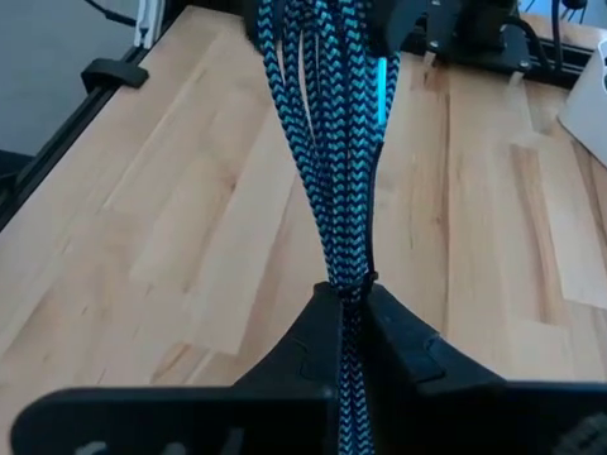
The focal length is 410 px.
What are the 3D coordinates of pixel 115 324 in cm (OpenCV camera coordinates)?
(-12.3, 6.4, 26.9)

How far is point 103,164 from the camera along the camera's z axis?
13.71 inches

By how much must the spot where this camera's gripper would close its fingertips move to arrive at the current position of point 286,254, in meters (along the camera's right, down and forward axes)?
(-0.026, 0.002, 0.205)

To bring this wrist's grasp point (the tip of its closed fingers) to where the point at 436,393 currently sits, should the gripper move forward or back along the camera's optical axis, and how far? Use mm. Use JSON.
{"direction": "back", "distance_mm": 54}

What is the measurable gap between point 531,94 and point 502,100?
46 mm

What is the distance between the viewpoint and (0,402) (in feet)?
0.773

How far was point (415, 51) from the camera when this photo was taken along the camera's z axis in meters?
0.496

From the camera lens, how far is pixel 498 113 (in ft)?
1.468

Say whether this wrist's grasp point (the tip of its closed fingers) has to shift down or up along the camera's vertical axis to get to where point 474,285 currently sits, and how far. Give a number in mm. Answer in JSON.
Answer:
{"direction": "down", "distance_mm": 26}

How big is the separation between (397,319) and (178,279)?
23.8 cm

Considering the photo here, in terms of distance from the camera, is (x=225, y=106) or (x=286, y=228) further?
(x=225, y=106)

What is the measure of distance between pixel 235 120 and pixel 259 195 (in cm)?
9.7

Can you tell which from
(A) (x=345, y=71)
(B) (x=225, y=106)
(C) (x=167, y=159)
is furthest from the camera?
(B) (x=225, y=106)

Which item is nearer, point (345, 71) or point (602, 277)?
point (345, 71)

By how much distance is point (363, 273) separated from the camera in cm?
10.0

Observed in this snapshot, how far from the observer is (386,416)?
75 mm

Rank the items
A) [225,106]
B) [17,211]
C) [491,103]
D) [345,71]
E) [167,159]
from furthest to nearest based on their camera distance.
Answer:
[491,103] → [225,106] → [167,159] → [17,211] → [345,71]

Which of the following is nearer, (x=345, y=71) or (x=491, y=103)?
(x=345, y=71)

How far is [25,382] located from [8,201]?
0.146 m

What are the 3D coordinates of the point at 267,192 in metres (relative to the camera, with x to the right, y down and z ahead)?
(-0.030, -0.029, 0.347)

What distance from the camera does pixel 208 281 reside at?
29.4 cm

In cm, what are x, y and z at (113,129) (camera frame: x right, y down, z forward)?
(-17.3, -8.9, 37.3)

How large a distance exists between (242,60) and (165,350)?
1.082 feet

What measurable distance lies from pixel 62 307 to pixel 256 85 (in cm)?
28.2

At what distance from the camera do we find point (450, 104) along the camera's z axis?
448mm

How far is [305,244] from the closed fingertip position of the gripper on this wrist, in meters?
0.213

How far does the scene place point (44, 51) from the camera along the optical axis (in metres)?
1.551
